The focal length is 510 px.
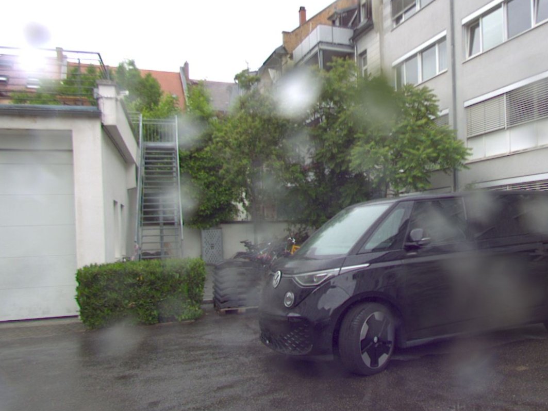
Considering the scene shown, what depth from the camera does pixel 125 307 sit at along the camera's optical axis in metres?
8.64

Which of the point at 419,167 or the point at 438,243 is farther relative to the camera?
the point at 419,167

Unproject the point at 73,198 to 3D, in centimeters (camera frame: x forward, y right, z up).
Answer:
(1118, -404, 13)

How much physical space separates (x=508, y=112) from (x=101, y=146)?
13.1m

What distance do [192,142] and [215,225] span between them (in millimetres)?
3521

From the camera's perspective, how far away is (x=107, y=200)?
11.1 meters

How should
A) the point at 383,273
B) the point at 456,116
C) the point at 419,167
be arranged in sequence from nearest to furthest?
the point at 383,273 → the point at 419,167 → the point at 456,116

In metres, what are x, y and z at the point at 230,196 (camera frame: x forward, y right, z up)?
(22.03, -1.74, 0.36)

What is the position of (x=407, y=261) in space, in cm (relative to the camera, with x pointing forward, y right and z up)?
(536, 143, -58)

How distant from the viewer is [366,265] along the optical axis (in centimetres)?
514

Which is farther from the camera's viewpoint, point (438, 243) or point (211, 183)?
point (211, 183)

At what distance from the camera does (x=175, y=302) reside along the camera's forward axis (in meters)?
8.81

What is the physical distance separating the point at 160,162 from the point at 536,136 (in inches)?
556

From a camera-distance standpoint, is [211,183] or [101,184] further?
[211,183]

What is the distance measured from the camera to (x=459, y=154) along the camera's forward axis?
15.7 metres

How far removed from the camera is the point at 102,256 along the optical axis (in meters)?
10.5

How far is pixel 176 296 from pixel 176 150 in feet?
36.6

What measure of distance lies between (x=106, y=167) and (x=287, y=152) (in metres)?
7.59

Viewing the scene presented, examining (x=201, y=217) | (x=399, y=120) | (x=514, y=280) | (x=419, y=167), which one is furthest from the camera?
(x=201, y=217)

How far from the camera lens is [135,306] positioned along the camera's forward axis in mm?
8600

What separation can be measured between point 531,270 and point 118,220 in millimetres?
10269

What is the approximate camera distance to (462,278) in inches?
215

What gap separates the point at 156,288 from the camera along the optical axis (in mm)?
8781
